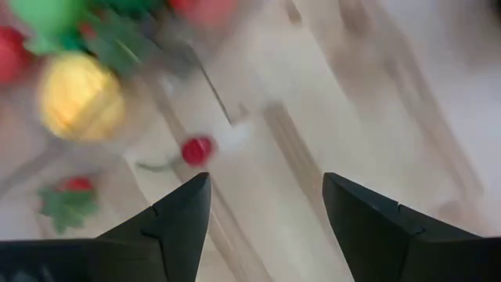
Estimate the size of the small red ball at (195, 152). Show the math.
Actual span ~ 2.3 cm
Edge pixels: (182, 155), (213, 148)
Span in pixels = sqrt((213 - 182)**2 + (155 - 148)**2) = 32 px
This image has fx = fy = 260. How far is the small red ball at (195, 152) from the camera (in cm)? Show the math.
Distance = focal length * actual span / span in pixels = 260 * 2.3 / 32 = 18.7 cm
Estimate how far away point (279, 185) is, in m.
0.196
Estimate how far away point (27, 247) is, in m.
0.034
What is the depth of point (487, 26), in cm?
18.7
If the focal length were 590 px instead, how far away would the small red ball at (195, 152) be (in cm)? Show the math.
Distance = focal length * actual span / span in pixels = 590 * 2.3 / 32 = 42.4 cm
